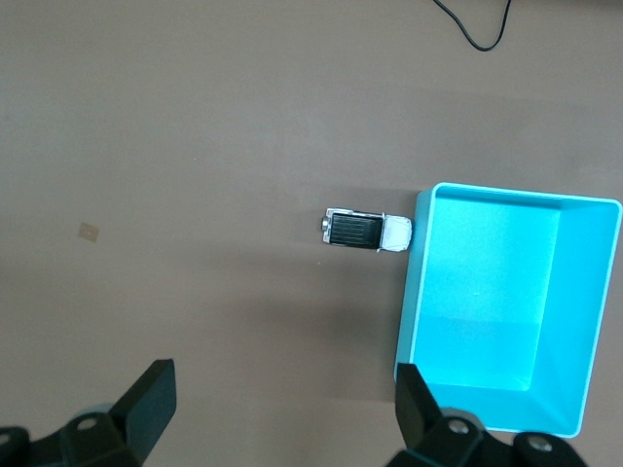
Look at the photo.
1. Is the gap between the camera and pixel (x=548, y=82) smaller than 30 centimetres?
No.
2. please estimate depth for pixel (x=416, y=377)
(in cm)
13
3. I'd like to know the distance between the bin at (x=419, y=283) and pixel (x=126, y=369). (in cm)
47
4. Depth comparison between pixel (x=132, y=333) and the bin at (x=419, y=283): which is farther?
pixel (x=132, y=333)
